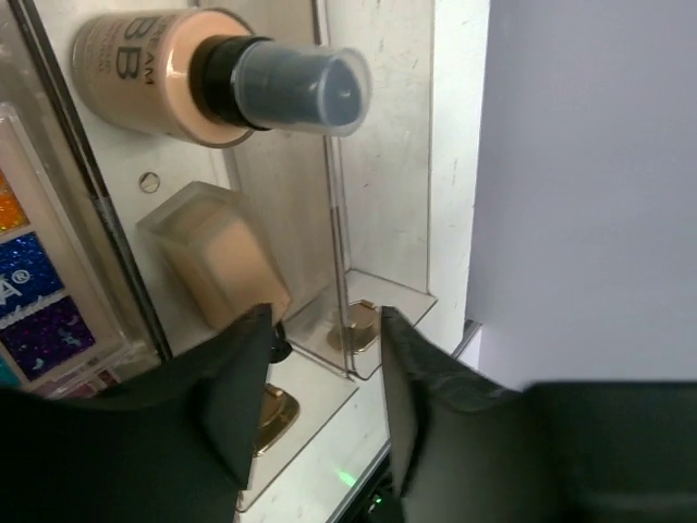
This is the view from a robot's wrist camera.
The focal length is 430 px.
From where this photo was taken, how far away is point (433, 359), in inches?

3.7

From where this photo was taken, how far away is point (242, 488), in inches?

4.2

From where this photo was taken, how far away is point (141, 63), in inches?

4.4

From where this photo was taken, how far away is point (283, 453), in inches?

7.4

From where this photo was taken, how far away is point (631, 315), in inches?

18.7

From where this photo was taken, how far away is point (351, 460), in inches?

15.7

